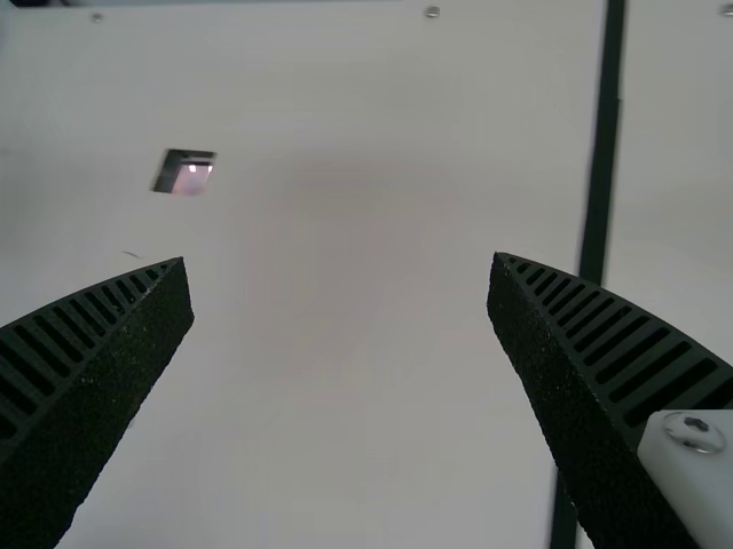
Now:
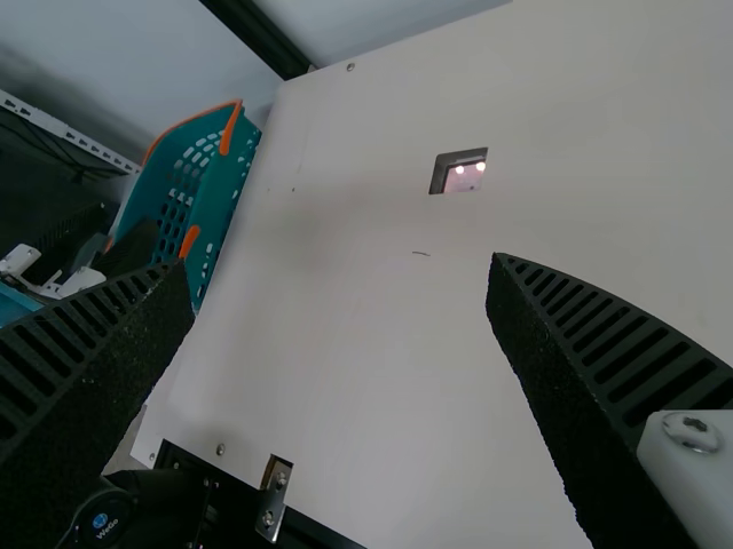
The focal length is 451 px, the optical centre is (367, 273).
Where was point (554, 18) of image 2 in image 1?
[299, 33]
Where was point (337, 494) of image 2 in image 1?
out of view
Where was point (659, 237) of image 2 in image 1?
[337, 271]
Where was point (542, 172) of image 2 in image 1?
[259, 189]
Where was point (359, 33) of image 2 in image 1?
out of view
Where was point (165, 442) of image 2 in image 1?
out of view
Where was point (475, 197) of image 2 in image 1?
[197, 202]
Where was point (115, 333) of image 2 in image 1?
on the gripper
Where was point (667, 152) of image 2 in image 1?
[358, 193]
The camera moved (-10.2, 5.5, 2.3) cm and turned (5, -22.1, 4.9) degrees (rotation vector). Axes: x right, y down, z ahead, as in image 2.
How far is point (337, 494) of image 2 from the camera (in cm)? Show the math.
In image 1: out of view, so can't triangulate
Depth by eye ~ 43.3 cm
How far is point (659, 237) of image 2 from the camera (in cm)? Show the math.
In image 1: (337, 271)
Lens distortion: small
Corrected for the turn = (337, 271) rotated by (-5, 22.1, -4.9) degrees = (518, 307)
Disparity in x = 518 - 659 = -141 px
Pixels from centre = 518 - 367 = 151 px
Depth = (focal length * move right - pixels from centre * move ahead) / disparity = (451 * (-10.2) - 151 * 2.3) / (-141) = (-4600.2 - 347.3) / (-141) = -4947.5 / (-141) = 35.1 cm
